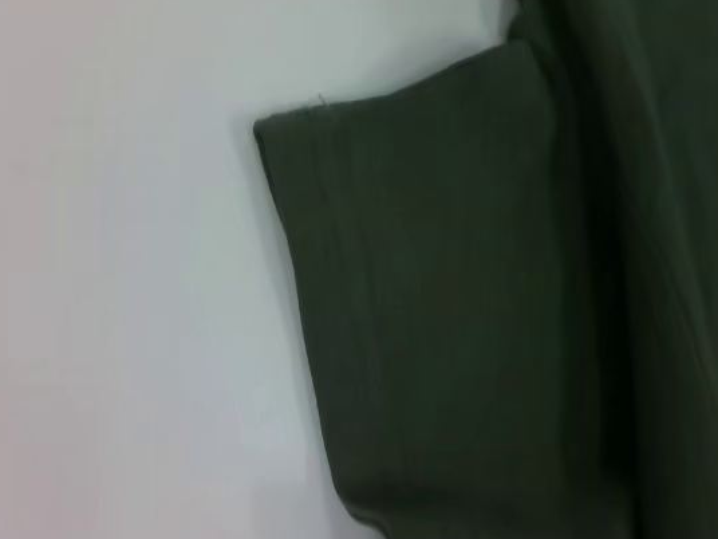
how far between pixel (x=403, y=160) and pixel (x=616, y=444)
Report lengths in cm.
The distance is about 9.1cm.
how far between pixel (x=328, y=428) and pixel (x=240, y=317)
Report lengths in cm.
The distance is about 3.3cm.
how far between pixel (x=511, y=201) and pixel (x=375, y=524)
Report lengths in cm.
The distance is about 9.1cm.
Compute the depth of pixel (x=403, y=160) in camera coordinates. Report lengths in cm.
It's about 21.0cm away.
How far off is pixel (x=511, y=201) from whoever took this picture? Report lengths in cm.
Estimated at 22.0cm.
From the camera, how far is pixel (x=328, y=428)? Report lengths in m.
The depth is 0.190m.
